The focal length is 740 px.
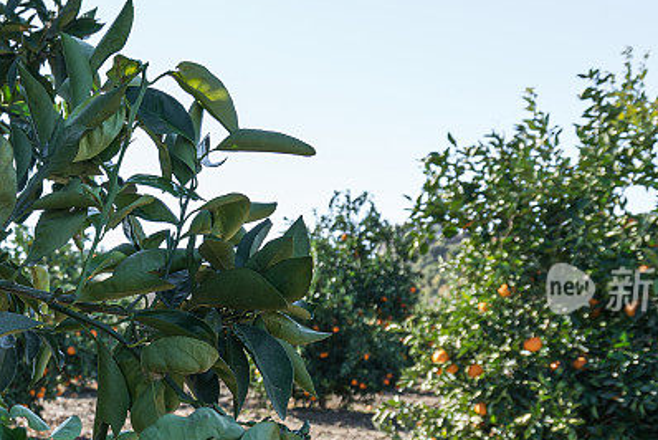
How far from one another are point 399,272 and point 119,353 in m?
10.4

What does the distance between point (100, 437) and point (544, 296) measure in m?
4.45

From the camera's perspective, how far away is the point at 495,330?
5.13 m

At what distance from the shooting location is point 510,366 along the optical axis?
191 inches

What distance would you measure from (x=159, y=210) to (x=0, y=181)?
0.73 feet

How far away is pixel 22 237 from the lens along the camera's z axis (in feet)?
22.8

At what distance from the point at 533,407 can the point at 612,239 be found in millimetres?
1191

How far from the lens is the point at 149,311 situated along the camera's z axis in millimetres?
737

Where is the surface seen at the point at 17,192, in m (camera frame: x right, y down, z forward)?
(-0.33, -0.03, 0.74)

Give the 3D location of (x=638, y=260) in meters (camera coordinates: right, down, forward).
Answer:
(1.83, 0.26, 4.61)

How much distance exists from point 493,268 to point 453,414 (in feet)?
3.49

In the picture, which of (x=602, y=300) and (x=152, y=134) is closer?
(x=152, y=134)

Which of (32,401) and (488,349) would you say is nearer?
(488,349)

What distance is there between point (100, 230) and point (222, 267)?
5.3 inches

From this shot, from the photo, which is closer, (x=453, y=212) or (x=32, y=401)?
(x=453, y=212)

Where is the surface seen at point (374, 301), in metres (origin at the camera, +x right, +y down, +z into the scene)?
(0.64, 1.21, 10.76)

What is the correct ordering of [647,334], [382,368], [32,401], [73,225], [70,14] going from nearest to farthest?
[73,225]
[70,14]
[647,334]
[32,401]
[382,368]

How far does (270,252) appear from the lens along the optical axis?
30.4 inches

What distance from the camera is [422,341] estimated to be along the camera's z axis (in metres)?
5.78

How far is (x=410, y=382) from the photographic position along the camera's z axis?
229 inches

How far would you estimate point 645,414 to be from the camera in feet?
15.0

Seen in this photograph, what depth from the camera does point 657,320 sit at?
14.9ft

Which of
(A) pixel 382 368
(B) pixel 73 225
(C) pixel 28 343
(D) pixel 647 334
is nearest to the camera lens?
(B) pixel 73 225
